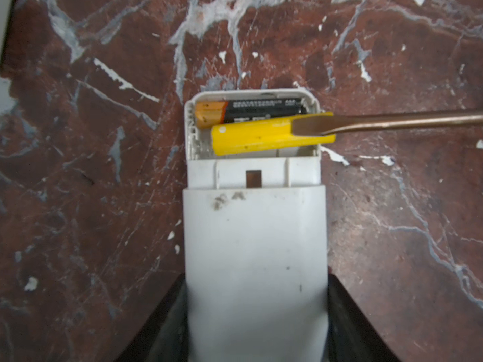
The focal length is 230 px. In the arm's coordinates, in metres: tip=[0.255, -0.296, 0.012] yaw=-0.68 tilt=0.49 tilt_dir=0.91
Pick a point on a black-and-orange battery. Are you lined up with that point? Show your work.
Black-and-orange battery: at (219, 112)
Going straight down, the gripper lands at: (259, 290)
Gap right in the image ≈ -0.015 m
Gap up in the image ≈ 0.066 m
Image right, in the arm's axes = (cos(yaw), sin(yaw)) = (cos(-0.68), sin(-0.68)) = (0.778, -0.629)
Image up, in the arm's axes = (-sin(yaw), cos(yaw)) = (0.629, 0.778)
Move = gap right × image right + gap up × image up = -0.015 × (0.778, -0.629) + 0.066 × (0.629, 0.778) = (0.030, 0.061) m
Goal = tip + move = (0.255, -0.296) + (0.030, 0.061) = (0.285, -0.235) m
Distance to move = √(0.030² + 0.061²) = 0.068 m
Lined up (within 0.02 m)? 0.068 ≥ 0.02, so no
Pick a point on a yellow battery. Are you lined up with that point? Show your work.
Yellow battery: at (261, 135)
Going straight down, the gripper lands at: (259, 290)
Gap right in the image ≈ 0.001 m
Gap up in the image ≈ 0.057 m
Image right, in the arm's axes = (cos(yaw), sin(yaw)) = (cos(-0.68), sin(-0.68)) = (0.778, -0.629)
Image up, in the arm's axes = (-sin(yaw), cos(yaw)) = (0.629, 0.778)
Move = gap right × image right + gap up × image up = 0.001 × (0.778, -0.629) + 0.057 × (0.629, 0.778) = (0.037, 0.044) m
Goal = tip + move = (0.255, -0.296) + (0.037, 0.044) = (0.292, -0.252) m
Distance to move = √(0.037² + 0.044²) = 0.057 m
Lined up (within 0.02 m)? 0.057 ≥ 0.02, so no
